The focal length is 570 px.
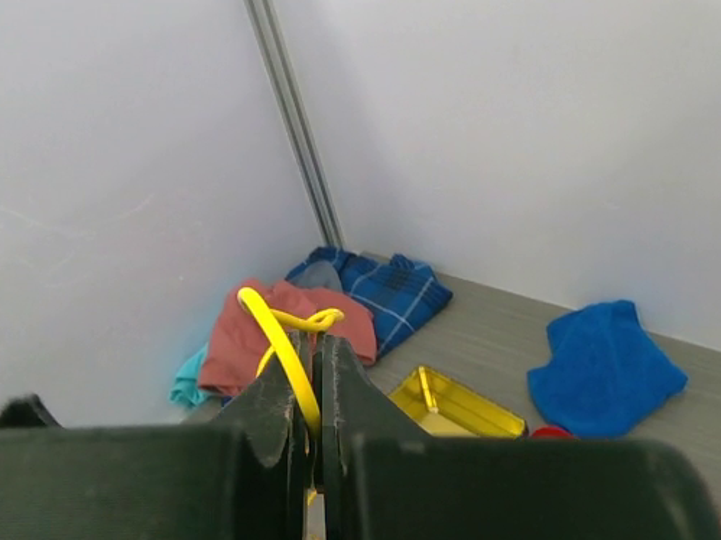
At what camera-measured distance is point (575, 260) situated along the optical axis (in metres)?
0.789

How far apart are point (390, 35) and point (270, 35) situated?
212 millimetres

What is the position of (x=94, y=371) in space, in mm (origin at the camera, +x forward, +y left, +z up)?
(787, 381, -146)

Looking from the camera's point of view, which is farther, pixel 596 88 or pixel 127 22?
pixel 127 22

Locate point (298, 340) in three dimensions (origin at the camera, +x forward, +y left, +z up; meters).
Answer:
(0.133, 0.015, -0.017)

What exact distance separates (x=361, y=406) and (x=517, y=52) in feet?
2.145

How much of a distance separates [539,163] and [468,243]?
20.0 centimetres

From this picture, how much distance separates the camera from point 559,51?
62.9 centimetres

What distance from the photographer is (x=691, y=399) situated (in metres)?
0.691

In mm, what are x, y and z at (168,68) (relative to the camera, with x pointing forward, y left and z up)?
(765, 264, 277)

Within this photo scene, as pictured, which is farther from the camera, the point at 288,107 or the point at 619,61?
the point at 288,107

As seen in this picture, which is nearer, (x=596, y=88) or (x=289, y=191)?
(x=596, y=88)

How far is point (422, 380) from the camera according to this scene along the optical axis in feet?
2.498

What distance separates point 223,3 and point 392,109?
28.6 centimetres

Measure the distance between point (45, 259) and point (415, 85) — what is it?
1.763 feet

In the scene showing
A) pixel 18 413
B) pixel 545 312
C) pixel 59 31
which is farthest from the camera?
pixel 545 312

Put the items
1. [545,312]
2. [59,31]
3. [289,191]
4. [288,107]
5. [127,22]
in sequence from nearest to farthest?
[59,31] → [127,22] → [545,312] → [288,107] → [289,191]

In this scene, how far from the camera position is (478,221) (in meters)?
0.858

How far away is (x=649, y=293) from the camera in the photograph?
0.748 metres

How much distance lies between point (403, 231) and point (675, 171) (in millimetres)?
442

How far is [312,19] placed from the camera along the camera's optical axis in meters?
0.813

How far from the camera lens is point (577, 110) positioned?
658mm

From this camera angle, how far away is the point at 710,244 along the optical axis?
65.9 cm
